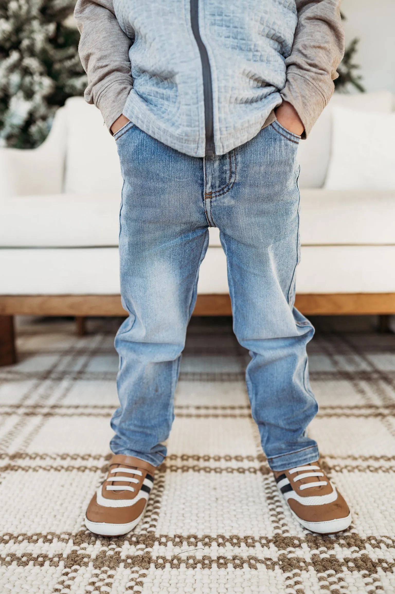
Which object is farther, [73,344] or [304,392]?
[73,344]

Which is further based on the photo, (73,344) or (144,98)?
(73,344)

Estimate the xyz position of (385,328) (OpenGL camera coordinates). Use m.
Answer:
(0.62, -0.10, -1.45)

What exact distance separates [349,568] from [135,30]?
68 centimetres

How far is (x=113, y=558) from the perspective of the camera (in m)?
0.53

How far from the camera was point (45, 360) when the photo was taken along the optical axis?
1.24m

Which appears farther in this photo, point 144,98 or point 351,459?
point 351,459

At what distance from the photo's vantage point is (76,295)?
1034 mm

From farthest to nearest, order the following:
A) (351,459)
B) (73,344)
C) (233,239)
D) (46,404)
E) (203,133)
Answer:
(73,344), (46,404), (351,459), (233,239), (203,133)

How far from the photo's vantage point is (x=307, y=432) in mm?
816

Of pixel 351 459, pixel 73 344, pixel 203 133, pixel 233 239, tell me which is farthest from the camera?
pixel 73 344

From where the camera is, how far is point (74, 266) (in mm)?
1017

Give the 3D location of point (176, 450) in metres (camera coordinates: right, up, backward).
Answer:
(-0.04, -0.27, -0.78)

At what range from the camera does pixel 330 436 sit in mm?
810

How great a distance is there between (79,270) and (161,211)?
1.70 ft

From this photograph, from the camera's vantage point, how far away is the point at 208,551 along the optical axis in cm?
54

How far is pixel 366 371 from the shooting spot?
1.11 meters

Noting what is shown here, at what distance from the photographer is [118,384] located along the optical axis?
0.67m

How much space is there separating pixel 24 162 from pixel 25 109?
2.27 feet

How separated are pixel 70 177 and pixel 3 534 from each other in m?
1.20

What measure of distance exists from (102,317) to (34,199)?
0.81m

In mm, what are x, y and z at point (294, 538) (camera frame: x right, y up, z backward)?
(123, -307, -562)

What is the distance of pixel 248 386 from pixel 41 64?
173 cm
